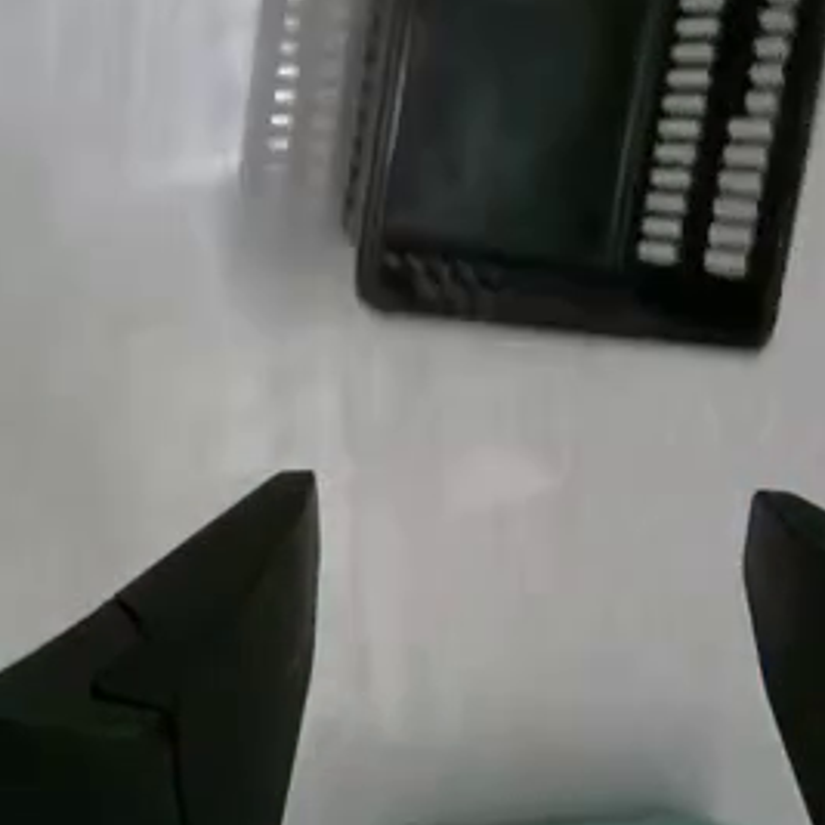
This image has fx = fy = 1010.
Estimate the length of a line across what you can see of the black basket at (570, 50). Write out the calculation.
Actual span ≈ 10.8 cm
Opposite edges: (371, 26), (819, 81)
Apparent span = √((819 - 371)² + (81 - 26)²) = 451 px
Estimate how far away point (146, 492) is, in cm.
24.8
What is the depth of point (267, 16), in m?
0.24
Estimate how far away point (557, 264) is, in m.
0.28
